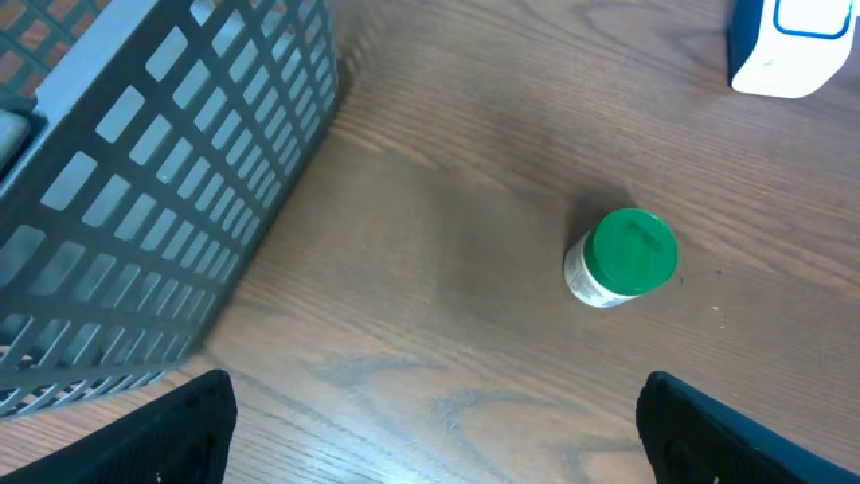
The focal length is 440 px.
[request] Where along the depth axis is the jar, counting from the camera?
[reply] 33.1 centimeters
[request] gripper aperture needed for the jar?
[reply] 6.1 centimeters
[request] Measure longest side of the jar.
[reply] 9.8 centimeters
